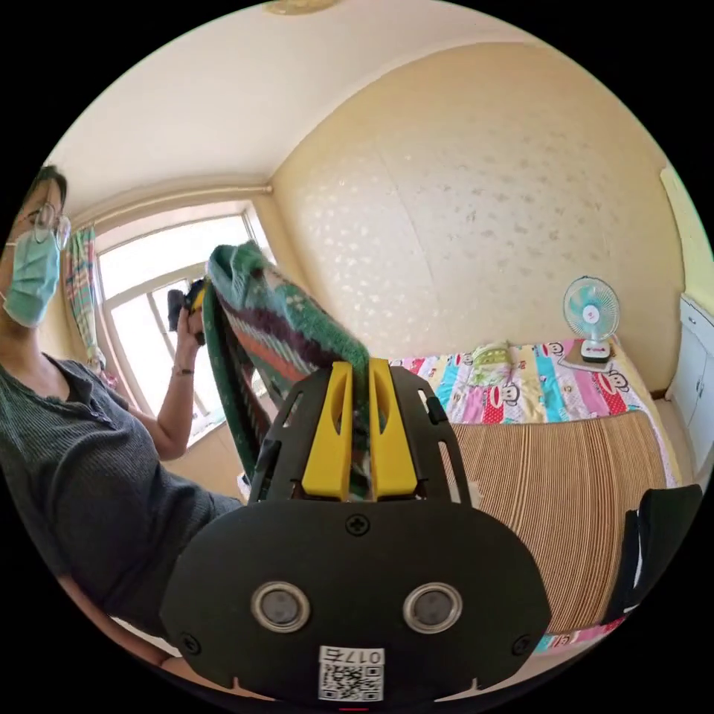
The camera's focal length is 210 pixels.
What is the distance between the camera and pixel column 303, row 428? 7.8 centimeters.
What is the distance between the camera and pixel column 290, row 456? 6.8 centimeters.
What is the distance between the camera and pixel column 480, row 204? 95.7 centimeters.
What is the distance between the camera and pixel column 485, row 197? 91.3 centimeters.
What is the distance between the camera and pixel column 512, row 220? 89.4 centimeters.
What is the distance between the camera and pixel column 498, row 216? 93.1 centimeters.
